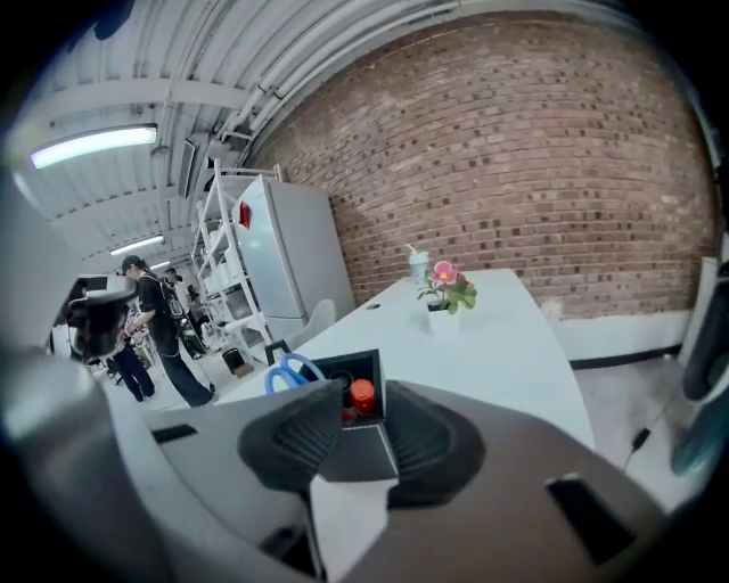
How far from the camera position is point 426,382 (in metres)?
0.257

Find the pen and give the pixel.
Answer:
[362, 395]

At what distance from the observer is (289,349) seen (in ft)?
2.795

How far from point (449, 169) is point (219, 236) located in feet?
5.813

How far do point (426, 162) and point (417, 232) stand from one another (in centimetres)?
44.0

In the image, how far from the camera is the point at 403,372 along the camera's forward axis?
11.52 inches

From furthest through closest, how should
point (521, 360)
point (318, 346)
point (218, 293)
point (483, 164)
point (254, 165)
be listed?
point (218, 293)
point (254, 165)
point (483, 164)
point (318, 346)
point (521, 360)

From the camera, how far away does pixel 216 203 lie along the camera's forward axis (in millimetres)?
1254

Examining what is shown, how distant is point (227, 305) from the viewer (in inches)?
67.05

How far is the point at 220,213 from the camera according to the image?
148.4cm

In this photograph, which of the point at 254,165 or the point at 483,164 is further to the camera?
the point at 254,165

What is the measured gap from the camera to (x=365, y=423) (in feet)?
0.332

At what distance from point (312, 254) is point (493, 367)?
3.504 ft

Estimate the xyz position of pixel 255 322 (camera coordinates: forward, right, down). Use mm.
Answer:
(1373, -985, 263)

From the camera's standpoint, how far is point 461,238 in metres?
0.910

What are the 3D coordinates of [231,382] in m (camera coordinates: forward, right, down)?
(1.561, -1.552, 1.026)

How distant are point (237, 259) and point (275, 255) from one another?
19.80 inches

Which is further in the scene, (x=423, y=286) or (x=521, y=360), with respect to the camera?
(x=423, y=286)
